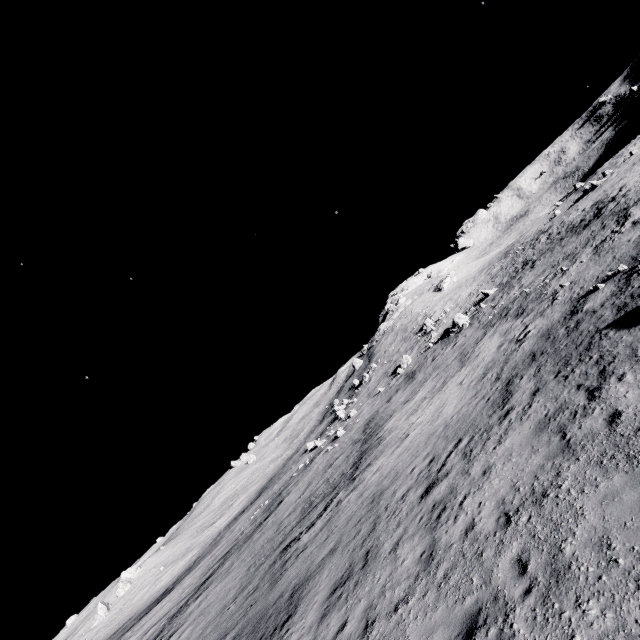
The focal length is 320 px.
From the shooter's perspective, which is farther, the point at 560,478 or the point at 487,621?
the point at 560,478

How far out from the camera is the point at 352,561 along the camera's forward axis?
10.5 metres

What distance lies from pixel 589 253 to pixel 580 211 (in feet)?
79.9

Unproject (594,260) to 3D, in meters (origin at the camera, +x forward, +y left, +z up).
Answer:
(18.67, -16.02, 3.47)

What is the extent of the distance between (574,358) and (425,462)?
664cm

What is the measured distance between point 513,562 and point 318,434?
2380 inches

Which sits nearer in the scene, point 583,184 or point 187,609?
point 187,609

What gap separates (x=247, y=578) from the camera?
1786 centimetres

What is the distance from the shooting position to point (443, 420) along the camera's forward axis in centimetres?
1583

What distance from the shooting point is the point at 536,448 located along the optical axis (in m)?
8.24

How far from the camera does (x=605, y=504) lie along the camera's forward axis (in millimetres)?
5480

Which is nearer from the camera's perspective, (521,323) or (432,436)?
(432,436)

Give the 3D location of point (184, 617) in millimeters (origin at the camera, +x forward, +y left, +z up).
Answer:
(21047, 8912, -19567)

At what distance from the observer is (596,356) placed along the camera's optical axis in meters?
10.0

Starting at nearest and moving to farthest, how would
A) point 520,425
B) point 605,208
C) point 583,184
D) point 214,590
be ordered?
point 520,425 < point 214,590 < point 605,208 < point 583,184

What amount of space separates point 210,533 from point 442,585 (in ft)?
233

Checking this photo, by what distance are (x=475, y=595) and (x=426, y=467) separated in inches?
267

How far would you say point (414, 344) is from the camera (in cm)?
5400

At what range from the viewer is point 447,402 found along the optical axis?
17.8m

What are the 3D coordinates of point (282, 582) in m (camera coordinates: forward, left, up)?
(13.52, 1.58, -11.09)

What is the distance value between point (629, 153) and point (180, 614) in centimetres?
7360

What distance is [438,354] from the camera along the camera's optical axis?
3366 cm

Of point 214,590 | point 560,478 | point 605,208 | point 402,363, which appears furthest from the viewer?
point 402,363
